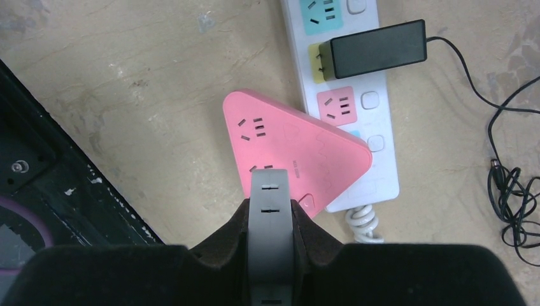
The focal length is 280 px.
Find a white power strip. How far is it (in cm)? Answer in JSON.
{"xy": [321, 20], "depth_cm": 23.8}
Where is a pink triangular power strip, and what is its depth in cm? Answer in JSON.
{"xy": [282, 139], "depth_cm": 23.4}
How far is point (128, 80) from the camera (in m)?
0.27
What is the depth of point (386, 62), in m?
0.20
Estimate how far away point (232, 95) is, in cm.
23.1
